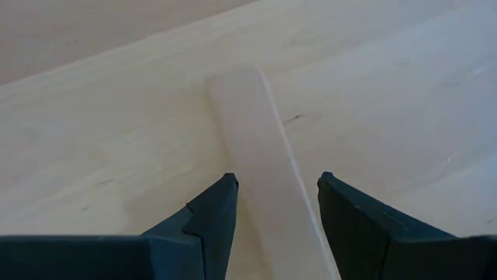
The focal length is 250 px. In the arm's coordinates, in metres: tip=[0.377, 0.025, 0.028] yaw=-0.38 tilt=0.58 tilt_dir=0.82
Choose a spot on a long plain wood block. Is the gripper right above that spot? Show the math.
Long plain wood block: pixel (256, 148)
Spot straight below the gripper: (256, 187)
Gap right in the image ≈ 0.000 m
Gap up in the image ≈ 0.022 m
Image right, in the arm's axes = (cos(yaw), sin(yaw)) = (cos(-0.38), sin(-0.38)) = (0.929, -0.371)
Image up, in the arm's axes = (-sin(yaw), cos(yaw)) = (0.371, 0.929)
Move = gap right × image right + gap up × image up = 0.000 × (0.929, -0.371) + 0.022 × (0.371, 0.929) = (0.008, 0.020) m
New position = tip + move = (0.377, 0.025) + (0.008, 0.020) = (0.385, 0.045) m
Length of the move = √(0.008² + 0.020²) = 0.022 m
Lined up (within 0.02 m)? 0.022 ≥ 0.02, so no
